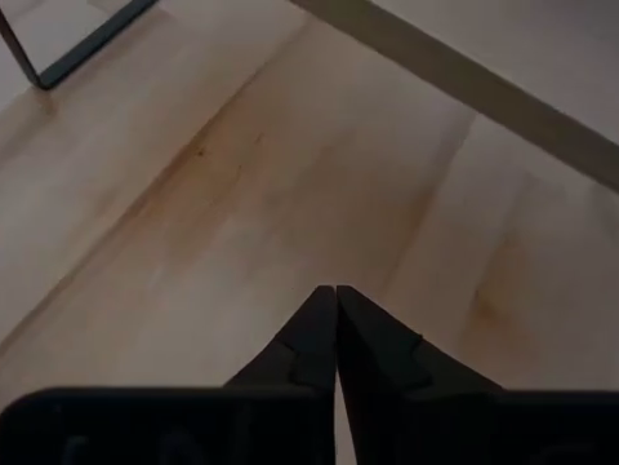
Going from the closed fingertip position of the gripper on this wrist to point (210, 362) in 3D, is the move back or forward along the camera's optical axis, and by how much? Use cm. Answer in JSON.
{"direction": "forward", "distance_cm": 8.8}

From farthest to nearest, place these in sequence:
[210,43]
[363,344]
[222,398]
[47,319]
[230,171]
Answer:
[210,43], [230,171], [47,319], [363,344], [222,398]

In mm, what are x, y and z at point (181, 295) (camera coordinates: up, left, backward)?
(-31, 64, -207)

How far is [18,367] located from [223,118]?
168mm

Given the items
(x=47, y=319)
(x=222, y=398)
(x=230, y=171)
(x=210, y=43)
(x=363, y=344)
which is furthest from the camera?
(x=210, y=43)

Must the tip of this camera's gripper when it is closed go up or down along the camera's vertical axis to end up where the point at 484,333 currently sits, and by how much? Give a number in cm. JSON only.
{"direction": "down", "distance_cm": 3.6}

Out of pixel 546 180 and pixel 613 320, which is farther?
pixel 546 180

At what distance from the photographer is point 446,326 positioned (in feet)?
0.76

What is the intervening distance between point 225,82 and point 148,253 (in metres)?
0.12

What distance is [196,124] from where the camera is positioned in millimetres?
248

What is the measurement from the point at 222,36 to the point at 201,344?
0.20 metres

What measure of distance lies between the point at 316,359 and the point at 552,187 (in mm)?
281

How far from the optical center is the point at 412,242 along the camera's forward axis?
9.73 inches

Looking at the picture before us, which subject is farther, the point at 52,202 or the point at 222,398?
the point at 52,202

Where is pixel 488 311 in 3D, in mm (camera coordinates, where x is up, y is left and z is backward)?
(-45, -102, -239)

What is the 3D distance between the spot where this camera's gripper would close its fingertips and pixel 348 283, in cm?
12.0

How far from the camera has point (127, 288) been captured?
203 millimetres

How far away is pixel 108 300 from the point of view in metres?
0.20

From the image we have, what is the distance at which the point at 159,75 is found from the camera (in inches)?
10.12

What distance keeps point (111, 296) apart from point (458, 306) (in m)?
0.18

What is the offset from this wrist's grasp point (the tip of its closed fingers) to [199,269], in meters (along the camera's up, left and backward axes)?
(0.001, 0.064, -0.105)

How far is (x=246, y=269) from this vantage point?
0.720 feet

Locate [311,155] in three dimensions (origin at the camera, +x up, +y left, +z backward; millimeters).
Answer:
(47, -1, -256)

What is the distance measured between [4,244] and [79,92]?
0.10m

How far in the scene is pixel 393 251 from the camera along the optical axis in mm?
242

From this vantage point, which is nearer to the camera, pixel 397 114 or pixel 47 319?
pixel 47 319

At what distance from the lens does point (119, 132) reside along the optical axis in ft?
0.77
